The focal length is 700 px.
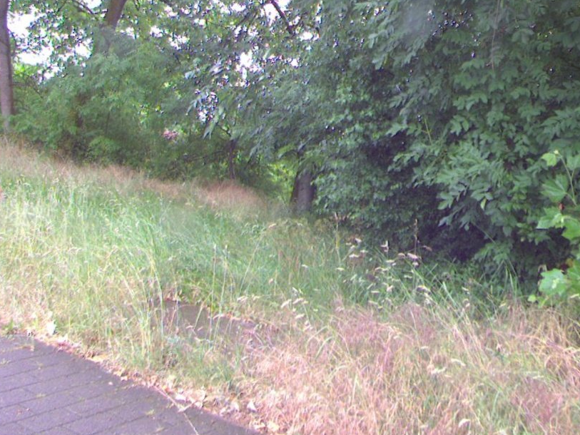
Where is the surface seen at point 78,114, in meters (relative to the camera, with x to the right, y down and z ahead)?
(-4.70, -2.22, 15.90)

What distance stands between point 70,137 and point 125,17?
3897mm

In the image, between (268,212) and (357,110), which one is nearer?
(357,110)

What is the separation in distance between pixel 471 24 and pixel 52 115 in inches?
480

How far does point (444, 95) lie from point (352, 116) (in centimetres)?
99

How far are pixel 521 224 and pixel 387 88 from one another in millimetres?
1902

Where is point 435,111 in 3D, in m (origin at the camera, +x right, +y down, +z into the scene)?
(1.00, -0.70, 4.73)

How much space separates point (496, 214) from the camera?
4337 millimetres

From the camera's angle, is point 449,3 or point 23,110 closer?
point 449,3

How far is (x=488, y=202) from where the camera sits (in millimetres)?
4327

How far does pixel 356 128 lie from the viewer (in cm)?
552

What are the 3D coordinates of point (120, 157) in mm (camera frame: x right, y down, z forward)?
(-3920, -1355, 16688)

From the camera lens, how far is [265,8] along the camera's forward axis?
50.9ft

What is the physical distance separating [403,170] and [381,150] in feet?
1.23

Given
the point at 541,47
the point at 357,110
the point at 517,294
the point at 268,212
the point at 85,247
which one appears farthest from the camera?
the point at 268,212

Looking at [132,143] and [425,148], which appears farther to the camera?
[132,143]

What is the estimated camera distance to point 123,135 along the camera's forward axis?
16443 mm

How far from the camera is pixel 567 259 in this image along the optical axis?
456cm

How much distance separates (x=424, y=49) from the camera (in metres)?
4.28

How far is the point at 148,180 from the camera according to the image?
14282 millimetres

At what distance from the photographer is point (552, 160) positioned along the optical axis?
3.96 metres

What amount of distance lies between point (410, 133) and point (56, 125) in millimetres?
11287

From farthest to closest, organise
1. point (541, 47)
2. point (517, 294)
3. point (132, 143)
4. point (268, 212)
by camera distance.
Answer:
point (132, 143), point (268, 212), point (517, 294), point (541, 47)
